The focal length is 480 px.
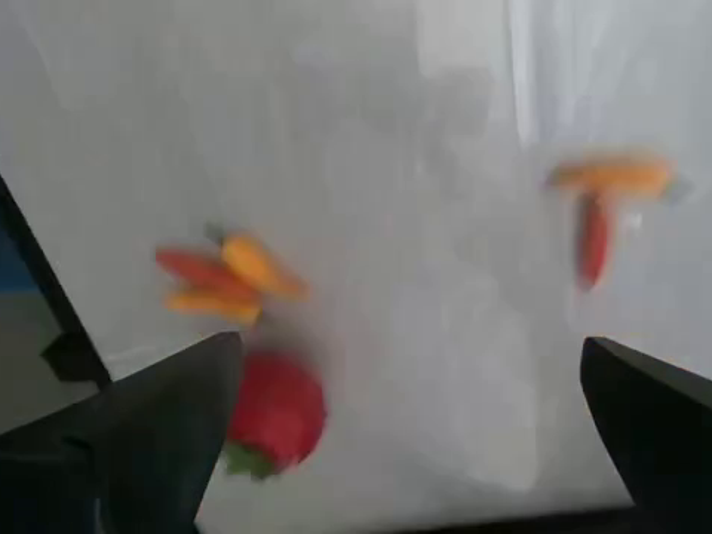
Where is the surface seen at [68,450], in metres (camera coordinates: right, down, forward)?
(-0.034, 0.022, 0.057)

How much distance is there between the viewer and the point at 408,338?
0.972 ft

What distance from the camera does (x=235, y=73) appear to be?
233 mm

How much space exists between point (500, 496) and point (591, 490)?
0.07m

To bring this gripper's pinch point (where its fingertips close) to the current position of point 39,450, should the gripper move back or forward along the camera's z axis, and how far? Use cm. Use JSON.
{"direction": "back", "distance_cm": 5.2}

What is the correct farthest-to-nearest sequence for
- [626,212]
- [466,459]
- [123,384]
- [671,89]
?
[466,459]
[626,212]
[671,89]
[123,384]

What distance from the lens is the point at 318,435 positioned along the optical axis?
0.28 metres

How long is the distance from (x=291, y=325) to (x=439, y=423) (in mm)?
123

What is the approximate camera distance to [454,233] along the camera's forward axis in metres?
0.26

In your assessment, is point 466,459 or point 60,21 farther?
point 466,459

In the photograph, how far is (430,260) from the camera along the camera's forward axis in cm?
27.2

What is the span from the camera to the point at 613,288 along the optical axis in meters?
0.27

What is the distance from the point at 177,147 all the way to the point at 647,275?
0.877 ft

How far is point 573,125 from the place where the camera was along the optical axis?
23.4cm

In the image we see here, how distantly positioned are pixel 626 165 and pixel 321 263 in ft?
0.56

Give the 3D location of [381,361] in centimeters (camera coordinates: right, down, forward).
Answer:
(1.7, 6.0, 30.5)

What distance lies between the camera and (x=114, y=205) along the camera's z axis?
268 millimetres

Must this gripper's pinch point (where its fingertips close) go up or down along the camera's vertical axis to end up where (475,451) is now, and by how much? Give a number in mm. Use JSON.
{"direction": "down", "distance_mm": 111}

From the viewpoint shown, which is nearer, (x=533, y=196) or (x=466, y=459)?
(x=533, y=196)

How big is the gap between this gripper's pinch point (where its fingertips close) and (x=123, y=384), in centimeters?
6.0

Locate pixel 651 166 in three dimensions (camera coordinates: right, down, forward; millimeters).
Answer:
(151, -51, 240)

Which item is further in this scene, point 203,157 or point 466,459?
point 466,459

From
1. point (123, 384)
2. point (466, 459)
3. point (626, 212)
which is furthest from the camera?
point (466, 459)

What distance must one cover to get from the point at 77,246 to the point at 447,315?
219 millimetres

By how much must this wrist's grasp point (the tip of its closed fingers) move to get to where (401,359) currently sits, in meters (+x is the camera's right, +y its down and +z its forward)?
(0.015, 0.040, 0.195)

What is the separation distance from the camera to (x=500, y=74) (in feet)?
0.74

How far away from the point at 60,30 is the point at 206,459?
232 millimetres
